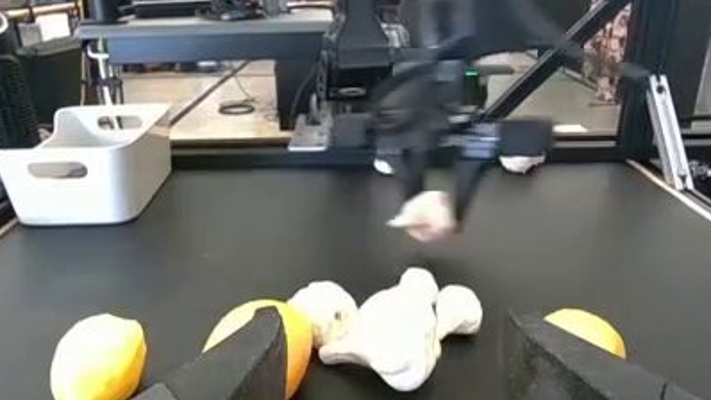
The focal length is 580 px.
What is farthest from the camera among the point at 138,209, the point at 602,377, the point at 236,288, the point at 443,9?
the point at 138,209

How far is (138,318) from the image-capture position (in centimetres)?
42.8

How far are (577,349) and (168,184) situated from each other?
67.5 cm

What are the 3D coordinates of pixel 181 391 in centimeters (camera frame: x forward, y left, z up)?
(7.1, 2.2, -2.4)

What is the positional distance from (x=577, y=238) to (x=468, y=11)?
0.860 feet

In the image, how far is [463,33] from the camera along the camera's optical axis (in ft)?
1.27

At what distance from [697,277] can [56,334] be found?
1.642 ft

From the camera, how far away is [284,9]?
116.7 centimetres

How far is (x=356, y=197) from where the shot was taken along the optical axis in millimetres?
652

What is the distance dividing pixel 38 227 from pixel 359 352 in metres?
0.42

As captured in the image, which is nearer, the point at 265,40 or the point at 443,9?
the point at 443,9

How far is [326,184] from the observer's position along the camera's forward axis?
692 millimetres

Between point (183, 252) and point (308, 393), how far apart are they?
0.23 metres

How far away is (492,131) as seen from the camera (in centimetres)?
44.4

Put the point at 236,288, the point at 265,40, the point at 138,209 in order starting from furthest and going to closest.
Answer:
the point at 265,40, the point at 138,209, the point at 236,288

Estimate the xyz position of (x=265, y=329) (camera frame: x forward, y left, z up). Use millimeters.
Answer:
(95, 15, -22)

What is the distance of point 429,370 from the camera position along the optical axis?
34.0cm

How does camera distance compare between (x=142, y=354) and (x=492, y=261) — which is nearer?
(x=142, y=354)

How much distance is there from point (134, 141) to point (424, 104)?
0.33 meters

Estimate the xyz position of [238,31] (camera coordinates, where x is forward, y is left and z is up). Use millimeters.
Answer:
(1059, 212, 304)

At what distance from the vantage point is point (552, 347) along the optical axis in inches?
3.36

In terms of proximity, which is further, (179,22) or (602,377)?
(179,22)

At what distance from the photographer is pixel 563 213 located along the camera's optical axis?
598 mm
